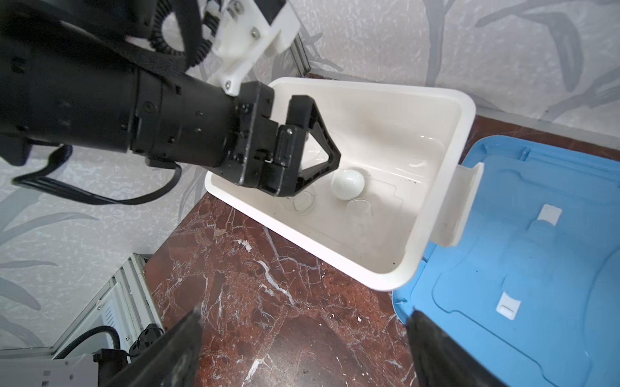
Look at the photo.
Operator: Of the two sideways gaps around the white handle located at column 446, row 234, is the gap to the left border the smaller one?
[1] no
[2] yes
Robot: [1]
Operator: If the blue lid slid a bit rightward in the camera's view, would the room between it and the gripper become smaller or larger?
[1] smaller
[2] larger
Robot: [2]
